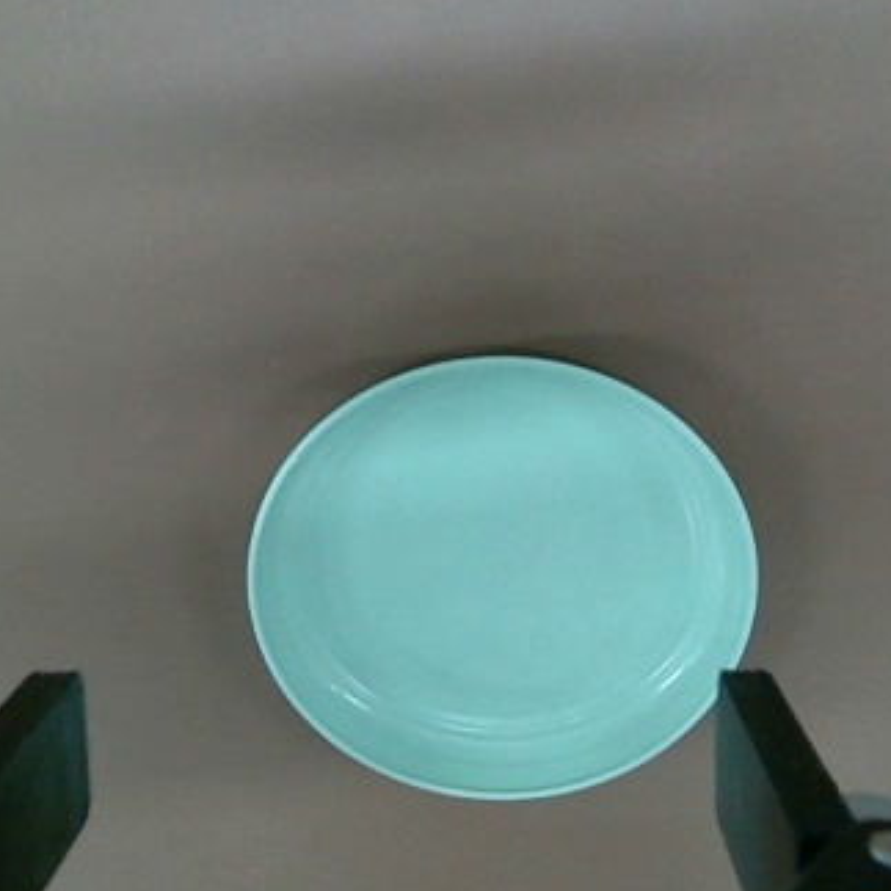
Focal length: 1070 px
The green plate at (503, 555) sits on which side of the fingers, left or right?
Right.
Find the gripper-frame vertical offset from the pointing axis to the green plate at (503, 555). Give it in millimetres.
68 millimetres down.
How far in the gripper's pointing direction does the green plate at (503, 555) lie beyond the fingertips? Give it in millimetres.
Around 263 millimetres.
